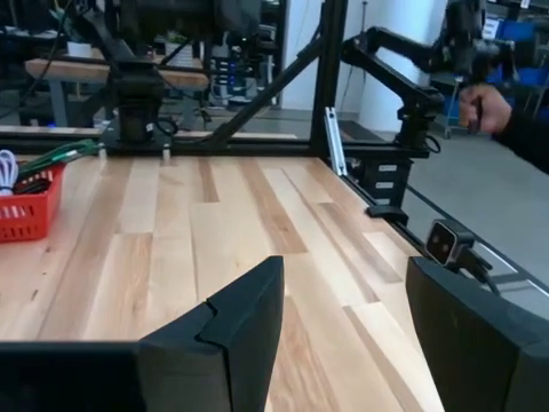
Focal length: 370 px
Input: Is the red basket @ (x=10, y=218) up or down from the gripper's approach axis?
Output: To aim directly at the red basket @ (x=10, y=218), the end effector must shift, in its own frame, down.
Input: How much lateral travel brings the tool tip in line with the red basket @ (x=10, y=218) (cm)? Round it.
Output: The TCP must translate sideways to align with the red basket @ (x=10, y=218), by 32 cm left.
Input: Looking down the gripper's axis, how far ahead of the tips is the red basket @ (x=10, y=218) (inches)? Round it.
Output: For the fingertips to be even with the red basket @ (x=10, y=218), the arm must advance 10 in.
